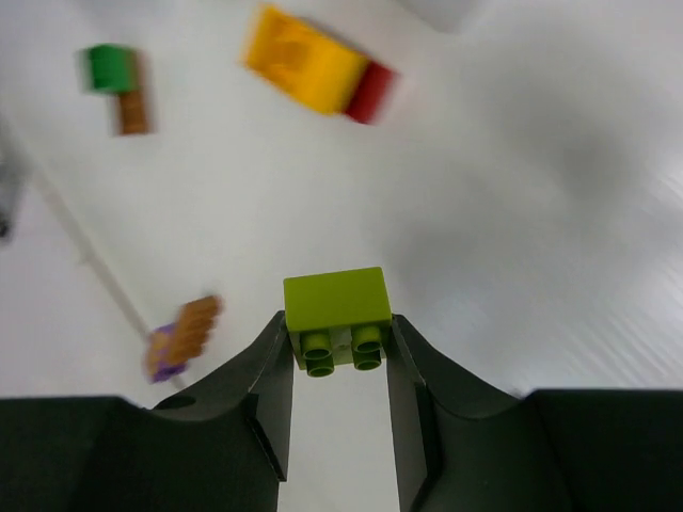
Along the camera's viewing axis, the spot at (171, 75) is 32.1 centimetres out.
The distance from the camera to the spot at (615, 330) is 20.2 centimetres.
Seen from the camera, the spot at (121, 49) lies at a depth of 31.2 centimetres.
